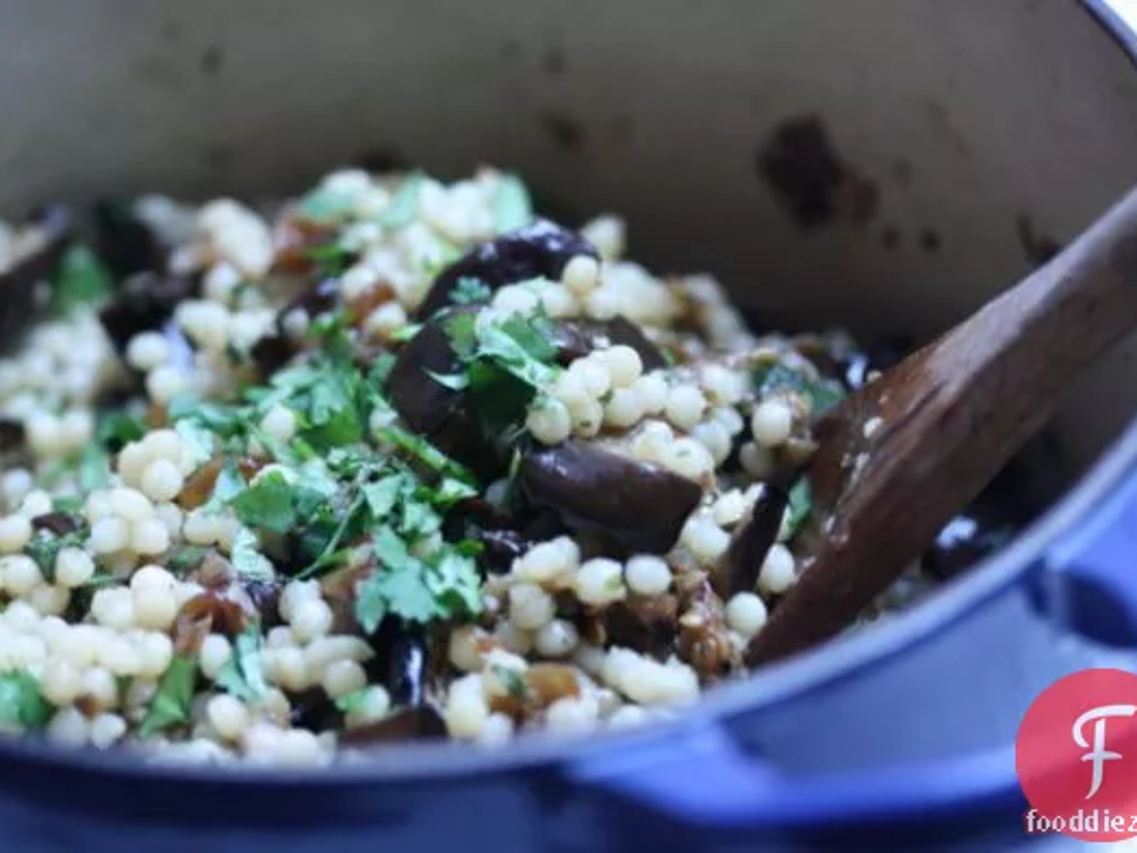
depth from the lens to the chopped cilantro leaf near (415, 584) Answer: Roughly 16.6 inches
